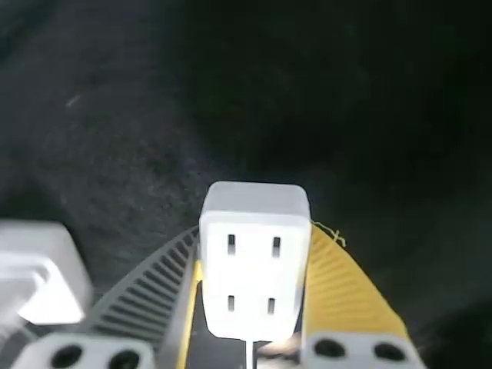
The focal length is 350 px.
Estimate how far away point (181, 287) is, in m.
0.097
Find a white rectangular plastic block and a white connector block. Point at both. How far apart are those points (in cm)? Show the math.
White rectangular plastic block: pixel (255, 224), depth ≈ 10.4 cm
White connector block: pixel (40, 257), depth ≈ 13.9 cm
Difference in the image plane ≈ 8.5 cm
Depth difference = 13.9 − 10.4 = 3.5 cm
Total distance = √(difference in the image plane² + depth difference²) = √(8.5² + 3.5²) = 9.2 cm
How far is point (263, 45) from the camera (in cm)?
10.2
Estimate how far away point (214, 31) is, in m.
0.099
